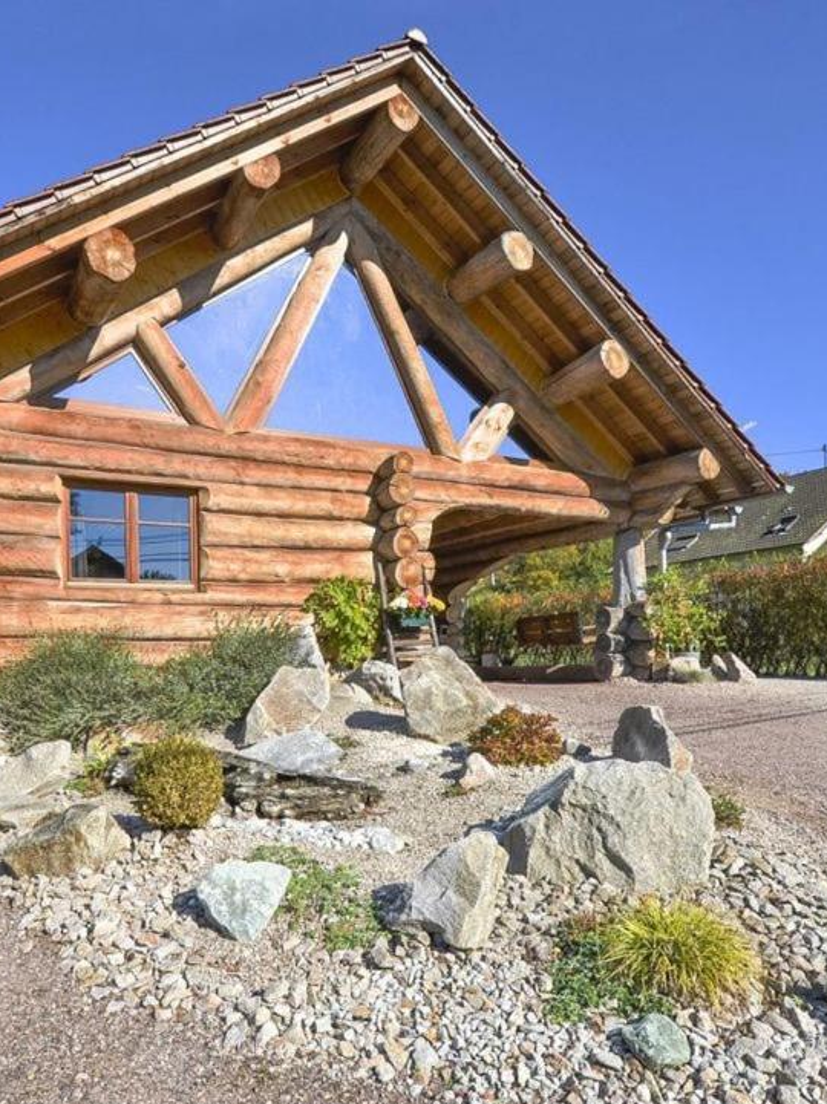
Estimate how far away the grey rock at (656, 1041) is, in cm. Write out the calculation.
Edge pixels: (621, 1041), (689, 1041)
Real span ≈ 25.7 cm
Apparent span = 689 - 621 = 68 px
Focal length ≈ 810 px
Distance = focal length × real span / apparent span = 810 × 25.7 / 68 = 306.1 cm
